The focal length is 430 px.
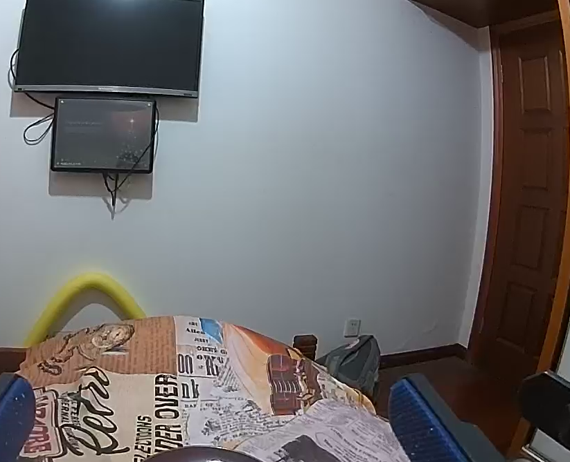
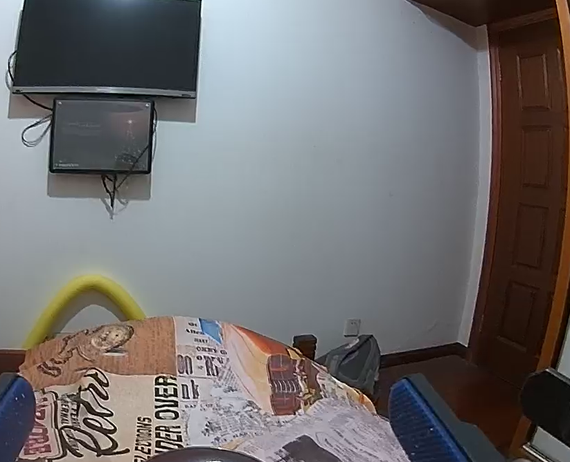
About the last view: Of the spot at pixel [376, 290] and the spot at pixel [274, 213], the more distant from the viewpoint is the spot at pixel [376, 290].
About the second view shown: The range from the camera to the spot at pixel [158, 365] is seventy-seven centimetres.
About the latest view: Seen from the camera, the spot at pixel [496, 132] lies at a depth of two hundred twenty-six centimetres.
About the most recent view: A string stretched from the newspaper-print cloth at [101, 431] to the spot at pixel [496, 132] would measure two hundred forty-six centimetres.
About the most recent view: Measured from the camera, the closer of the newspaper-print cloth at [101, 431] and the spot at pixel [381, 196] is the newspaper-print cloth at [101, 431].
